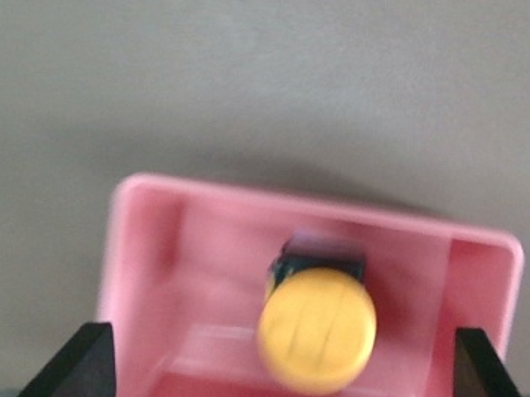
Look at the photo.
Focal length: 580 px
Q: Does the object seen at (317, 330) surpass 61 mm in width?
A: No
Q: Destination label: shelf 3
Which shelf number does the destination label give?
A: The label gives shelf 3.
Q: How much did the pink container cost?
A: The photo can't tell me its price.
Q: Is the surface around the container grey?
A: Yes, it's grey.
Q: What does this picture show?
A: A pink rectangular container on a grey surface holds an object with a round yellow top and a dark part behind it, with dark gripper fingers at the lower edges of the view.
